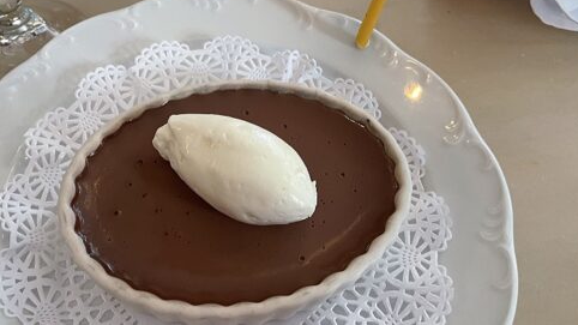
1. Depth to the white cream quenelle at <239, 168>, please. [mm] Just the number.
402
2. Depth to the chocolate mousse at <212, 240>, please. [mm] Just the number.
406
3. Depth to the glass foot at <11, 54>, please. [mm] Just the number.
504
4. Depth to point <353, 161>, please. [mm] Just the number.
426
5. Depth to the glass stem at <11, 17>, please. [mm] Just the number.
505
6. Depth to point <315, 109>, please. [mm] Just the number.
439
